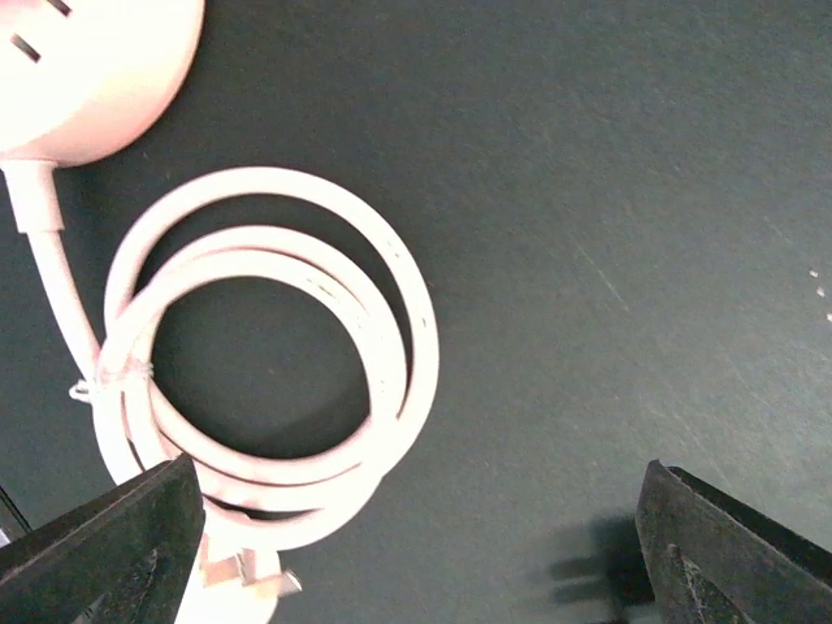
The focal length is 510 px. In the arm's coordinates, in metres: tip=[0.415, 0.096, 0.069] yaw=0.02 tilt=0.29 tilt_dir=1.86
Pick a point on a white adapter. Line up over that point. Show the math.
White adapter: pixel (91, 68)
Where the gripper would land: (436, 397)
Gap right in the picture: about -0.082 m
Gap up in the picture: about 0.088 m
Picture right, in the arm's axes = (cos(yaw), sin(yaw)) = (cos(0.02), sin(0.02)) = (1.000, 0.020)
Picture up, in the arm's axes = (-sin(yaw), cos(yaw)) = (-0.020, 1.000)
Move = gap right * picture right + gap up * picture up = -0.082 * (1.000, 0.020) + 0.088 * (-0.020, 1.000) = (-0.084, 0.086) m
Goal = tip + move = (0.415, 0.096) + (-0.084, 0.086) = (0.331, 0.182) m
Length of the move = sqrt((-0.084)^2 + 0.086^2) = 0.120 m
Lined up already (within 0.02 m)? 0.120 >= 0.02, so no
